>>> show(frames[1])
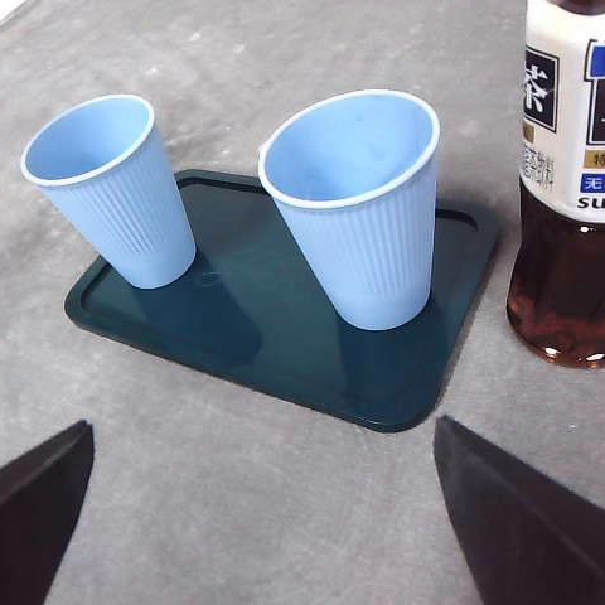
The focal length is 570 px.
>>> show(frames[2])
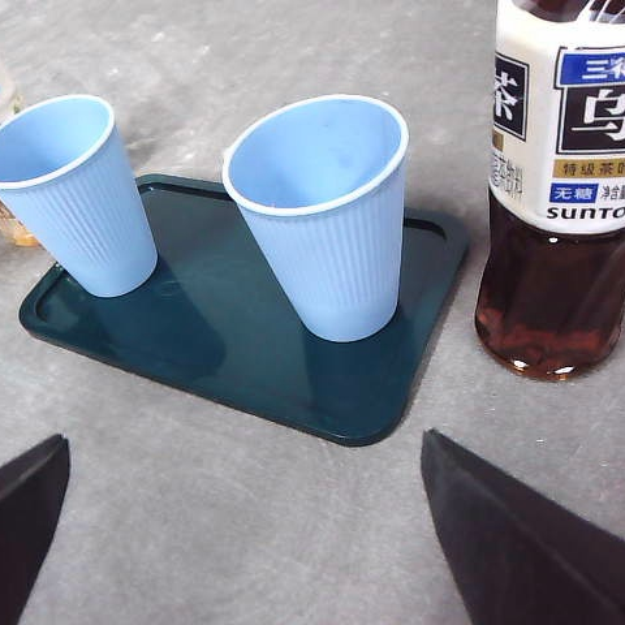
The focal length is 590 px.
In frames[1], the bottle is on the right.
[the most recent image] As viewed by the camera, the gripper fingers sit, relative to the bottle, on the left.
